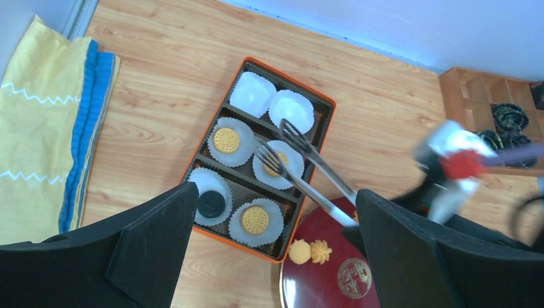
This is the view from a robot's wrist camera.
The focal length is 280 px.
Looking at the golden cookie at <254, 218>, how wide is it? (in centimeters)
Close to 4.9 centimeters.
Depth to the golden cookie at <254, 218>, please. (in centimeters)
The camera is 47.7 centimeters from the golden cookie at <254, 218>.
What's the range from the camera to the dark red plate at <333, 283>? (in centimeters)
The depth is 49.4 centimeters.
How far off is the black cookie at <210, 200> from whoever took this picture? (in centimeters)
I'd say 46.3 centimeters.
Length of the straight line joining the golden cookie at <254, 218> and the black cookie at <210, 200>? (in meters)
They're about 0.080 meters apart.
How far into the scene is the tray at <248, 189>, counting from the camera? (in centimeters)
Its depth is about 49.1 centimeters.
